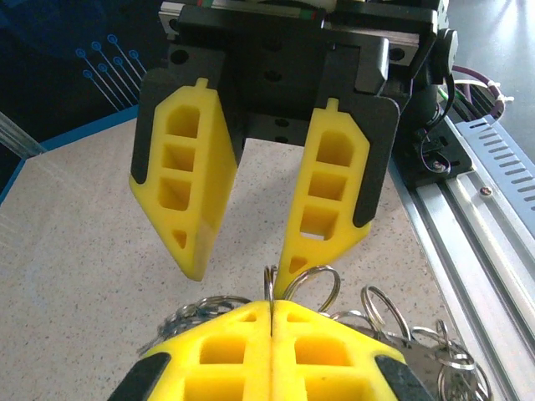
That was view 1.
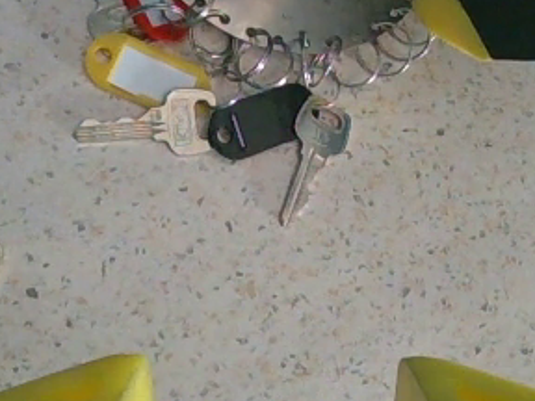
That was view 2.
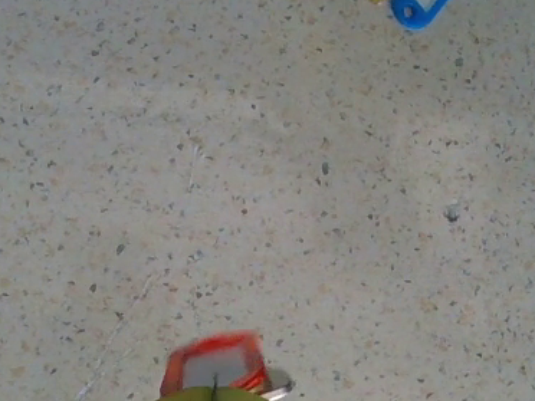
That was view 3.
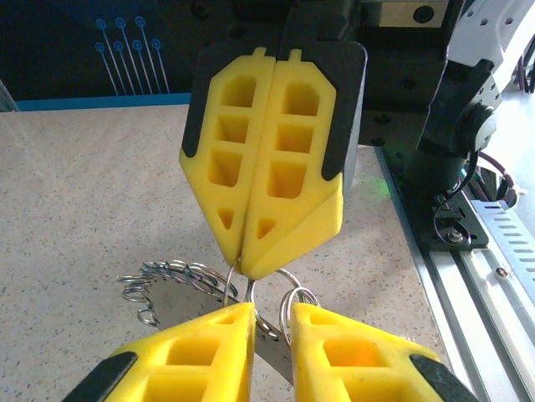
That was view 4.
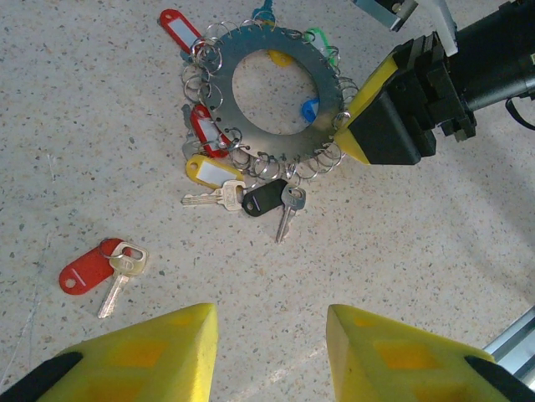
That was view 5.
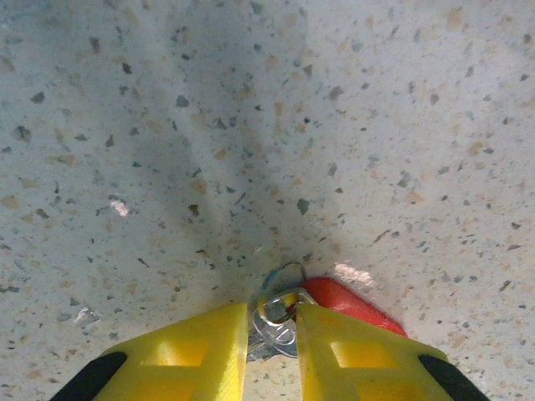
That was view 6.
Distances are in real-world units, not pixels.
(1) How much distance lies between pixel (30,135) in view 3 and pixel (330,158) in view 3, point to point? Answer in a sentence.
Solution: The vector from pixel (30,135) in view 3 to pixel (330,158) in view 3 has a length of 0.127 m.
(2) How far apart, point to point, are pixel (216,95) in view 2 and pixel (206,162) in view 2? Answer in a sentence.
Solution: A straight line from pixel (216,95) in view 2 to pixel (206,162) in view 2 would be 0.027 m long.
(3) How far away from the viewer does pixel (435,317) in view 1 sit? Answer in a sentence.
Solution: Pixel (435,317) in view 1 is at a depth of 0.272 m.
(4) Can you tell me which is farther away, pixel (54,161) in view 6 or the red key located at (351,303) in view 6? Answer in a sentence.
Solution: Out of pixel (54,161) in view 6 and the red key located at (351,303) in view 6, the one further from the camera is the red key located at (351,303) in view 6.
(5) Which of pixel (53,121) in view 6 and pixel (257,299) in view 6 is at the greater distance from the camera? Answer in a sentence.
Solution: When pixel (53,121) in view 6 and pixel (257,299) in view 6 are compared by camera distance, the farther is pixel (257,299) in view 6.
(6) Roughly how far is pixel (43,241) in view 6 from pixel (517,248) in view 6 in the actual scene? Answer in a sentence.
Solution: The actual distance between pixel (43,241) in view 6 and pixel (517,248) in view 6 is close to 0.133 m.
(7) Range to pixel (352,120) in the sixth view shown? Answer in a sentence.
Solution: The estimated depth of pixel (352,120) in the sixth view shown from the camera is 0.077 m.
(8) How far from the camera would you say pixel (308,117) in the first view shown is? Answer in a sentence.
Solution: Pixel (308,117) in the first view shown has a depth from the camera of 0.140 m.
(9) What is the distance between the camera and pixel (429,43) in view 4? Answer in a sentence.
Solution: Pixel (429,43) in view 4 lies at roughly 0.112 m from the camera.
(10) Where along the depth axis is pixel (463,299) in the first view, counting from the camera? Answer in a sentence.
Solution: The distance between the lens and pixel (463,299) in the first view is 0.272 m.
